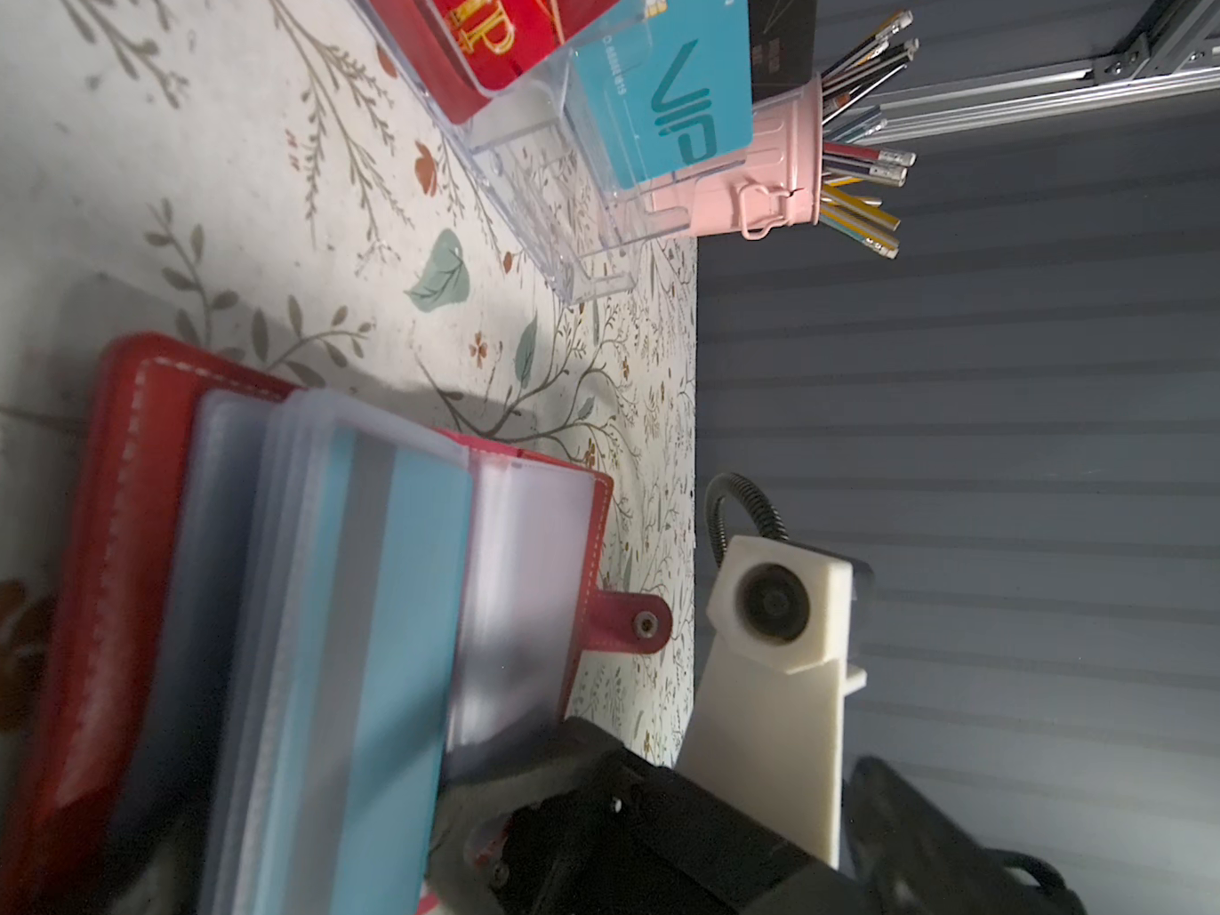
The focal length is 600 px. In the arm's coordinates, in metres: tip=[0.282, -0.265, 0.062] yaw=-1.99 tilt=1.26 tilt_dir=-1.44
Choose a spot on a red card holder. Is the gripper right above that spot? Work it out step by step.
Red card holder: at (156, 379)
Where the gripper would land: (366, 767)
Error right in the picture ~ -0.034 m
Error up in the picture ~ 0.059 m
Picture right, in the arm's axes = (cos(yaw), sin(yaw)) = (cos(-1.99), sin(-1.99)) = (-0.407, -0.913)
Picture up, in the arm's axes = (-sin(yaw), cos(yaw)) = (0.913, -0.407)
Move = error right * picture right + error up * picture up = -0.034 * (-0.407, -0.913) + 0.059 * (0.913, -0.407) = (0.068, 0.007) m
New position = tip + move = (0.282, -0.265) + (0.068, 0.007) = (0.350, -0.258) m
Distance to move = sqrt(0.068**2 + 0.007**2) = 0.068 m
Lined up (within 0.02 m)? 0.068 >= 0.02, so no
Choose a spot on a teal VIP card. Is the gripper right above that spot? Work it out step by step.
Teal VIP card: at (666, 71)
Where the gripper would land: (366, 767)
Error right in the picture ~ 0.105 m
Error up in the picture ~ 0.176 m
Picture right, in the arm's axes = (cos(yaw), sin(yaw)) = (cos(-1.99), sin(-1.99)) = (-0.407, -0.913)
Picture up, in the arm's axes = (-sin(yaw), cos(yaw)) = (0.913, -0.407)
Move = error right * picture right + error up * picture up = 0.105 * (-0.407, -0.913) + 0.176 * (0.913, -0.407) = (0.118, -0.167) m
New position = tip + move = (0.282, -0.265) + (0.118, -0.167) = (0.400, -0.432) m
Distance to move = sqrt(0.118**2 + (-0.167)**2) = 0.204 m
Lined up (within 0.02 m)? 0.204 >= 0.02, so no
